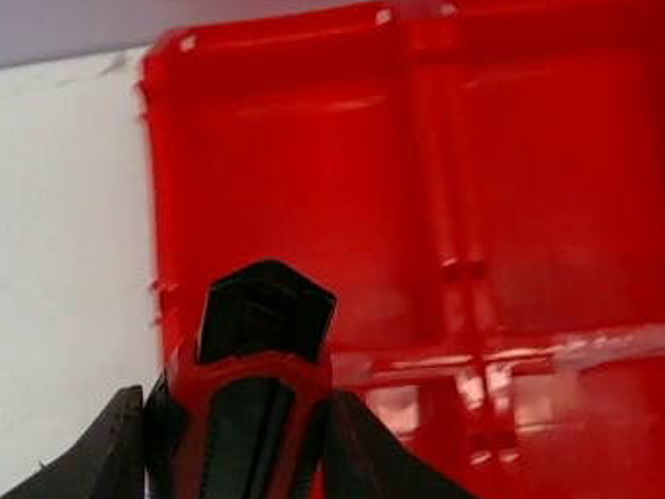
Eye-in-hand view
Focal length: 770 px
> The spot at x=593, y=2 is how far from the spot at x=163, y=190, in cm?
~21.2cm
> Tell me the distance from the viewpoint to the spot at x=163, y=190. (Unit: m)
~0.311m
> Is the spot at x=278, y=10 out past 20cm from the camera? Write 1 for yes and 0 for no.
1
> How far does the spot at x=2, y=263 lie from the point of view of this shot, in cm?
~38.4cm
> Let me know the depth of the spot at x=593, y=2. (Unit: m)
~0.366m
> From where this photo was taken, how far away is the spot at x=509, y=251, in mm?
~383mm
